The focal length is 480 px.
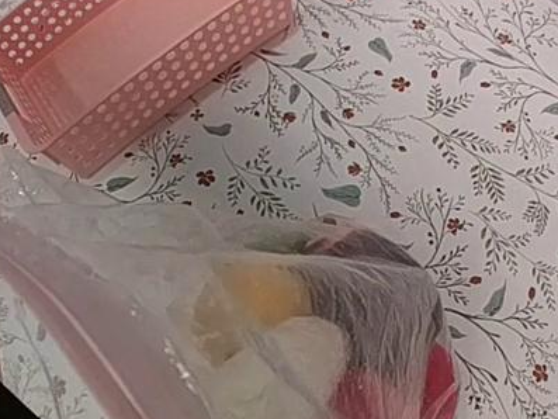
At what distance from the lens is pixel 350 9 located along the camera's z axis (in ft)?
1.549

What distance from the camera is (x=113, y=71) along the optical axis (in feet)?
1.574

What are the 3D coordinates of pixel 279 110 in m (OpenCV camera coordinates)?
(0.001, -0.091, 0.436)

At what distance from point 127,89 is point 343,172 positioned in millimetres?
194

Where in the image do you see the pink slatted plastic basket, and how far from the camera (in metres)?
[184, 66], 0.410 metres

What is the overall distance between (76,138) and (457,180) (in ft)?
1.060

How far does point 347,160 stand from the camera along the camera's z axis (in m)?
0.408

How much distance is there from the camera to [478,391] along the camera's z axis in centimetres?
32.8

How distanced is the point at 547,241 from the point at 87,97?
46.4 cm

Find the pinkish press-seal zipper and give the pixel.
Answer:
[86, 345]

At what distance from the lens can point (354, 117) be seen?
1.389ft

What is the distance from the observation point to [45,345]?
379 mm

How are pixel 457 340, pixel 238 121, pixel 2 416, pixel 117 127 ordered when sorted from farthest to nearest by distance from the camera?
pixel 238 121
pixel 117 127
pixel 457 340
pixel 2 416

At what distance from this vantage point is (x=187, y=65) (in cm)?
41.0

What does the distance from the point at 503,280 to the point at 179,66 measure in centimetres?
32.6

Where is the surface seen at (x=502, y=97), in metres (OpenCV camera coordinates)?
(0.212, -0.107, 0.414)

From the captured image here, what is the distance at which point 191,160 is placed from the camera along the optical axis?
1.402 feet

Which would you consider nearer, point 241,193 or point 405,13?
point 241,193

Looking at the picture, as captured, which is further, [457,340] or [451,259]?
[451,259]
